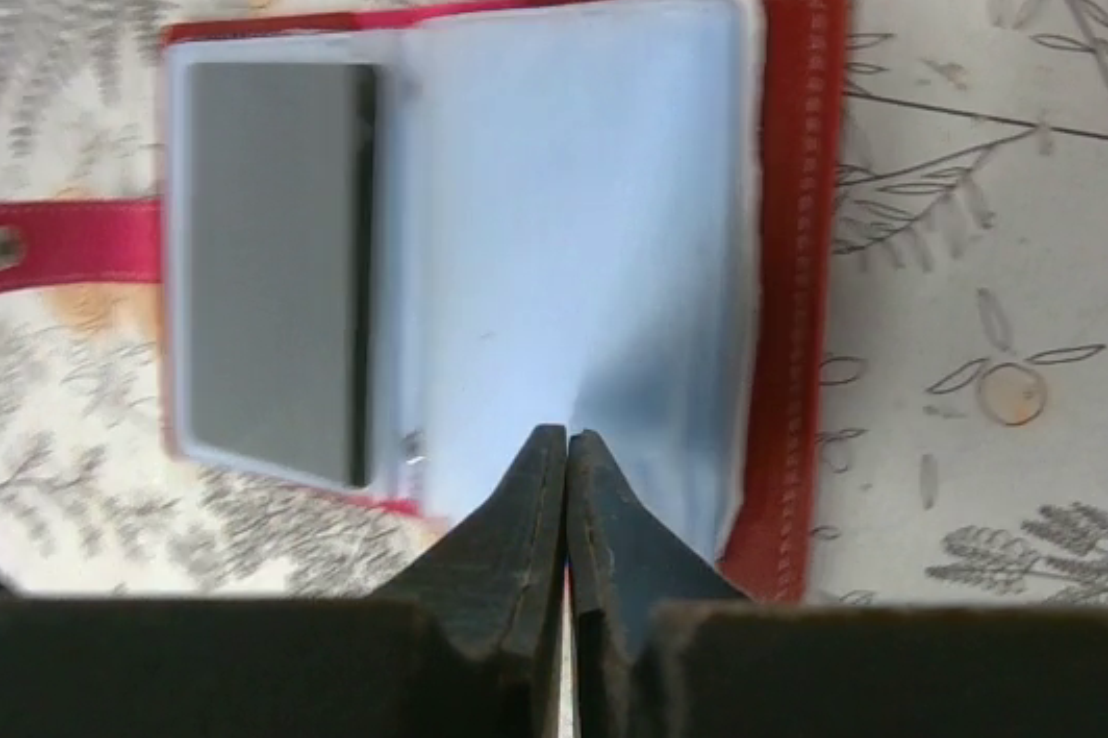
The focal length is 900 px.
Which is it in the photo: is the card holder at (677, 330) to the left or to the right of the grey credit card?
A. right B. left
A
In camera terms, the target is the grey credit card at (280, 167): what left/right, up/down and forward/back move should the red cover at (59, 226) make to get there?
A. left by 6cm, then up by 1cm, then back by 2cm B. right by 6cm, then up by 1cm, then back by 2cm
B
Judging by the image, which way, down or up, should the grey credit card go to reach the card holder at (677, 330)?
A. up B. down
B
